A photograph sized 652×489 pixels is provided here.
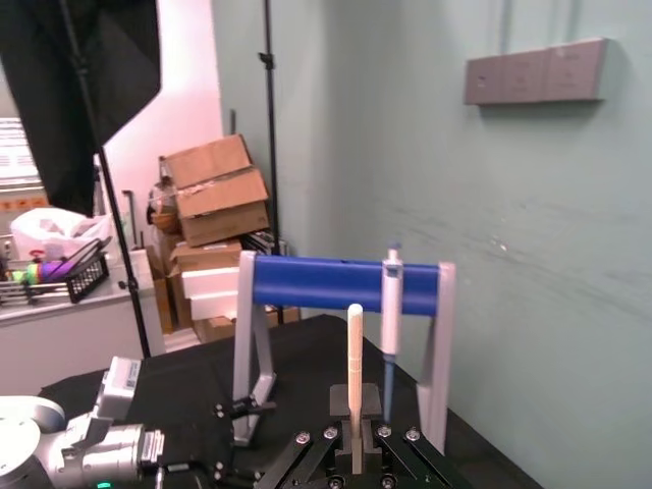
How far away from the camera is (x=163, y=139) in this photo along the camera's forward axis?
239.6cm

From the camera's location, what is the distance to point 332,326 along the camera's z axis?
92.0cm

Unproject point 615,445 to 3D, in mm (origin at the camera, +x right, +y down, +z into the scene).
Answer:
(509, 347, 708)

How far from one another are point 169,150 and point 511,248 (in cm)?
218.2

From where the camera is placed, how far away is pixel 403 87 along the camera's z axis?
3.384ft

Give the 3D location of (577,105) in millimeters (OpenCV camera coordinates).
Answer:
(416, -245, 669)

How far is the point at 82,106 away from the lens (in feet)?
3.474

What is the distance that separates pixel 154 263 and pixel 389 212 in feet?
5.717

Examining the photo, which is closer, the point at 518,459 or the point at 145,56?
the point at 518,459

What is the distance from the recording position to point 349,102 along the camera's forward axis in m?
1.260

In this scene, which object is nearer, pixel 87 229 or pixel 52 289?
pixel 52 289

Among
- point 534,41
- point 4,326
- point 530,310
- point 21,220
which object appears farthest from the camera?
point 21,220

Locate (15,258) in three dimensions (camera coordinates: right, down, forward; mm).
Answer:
(-1005, 23, 1271)

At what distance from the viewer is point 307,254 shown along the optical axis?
1722 millimetres

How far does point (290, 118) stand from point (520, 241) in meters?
1.127

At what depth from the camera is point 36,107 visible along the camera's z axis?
0.940 meters

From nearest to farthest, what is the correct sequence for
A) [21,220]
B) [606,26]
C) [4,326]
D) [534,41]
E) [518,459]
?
[606,26] → [534,41] → [518,459] → [4,326] → [21,220]

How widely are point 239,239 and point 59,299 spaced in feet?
2.930

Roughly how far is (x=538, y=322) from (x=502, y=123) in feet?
1.330

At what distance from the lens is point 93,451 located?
0.408 metres

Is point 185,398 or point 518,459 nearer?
point 185,398

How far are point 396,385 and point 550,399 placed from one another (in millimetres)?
342

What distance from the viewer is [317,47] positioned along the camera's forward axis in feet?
4.508
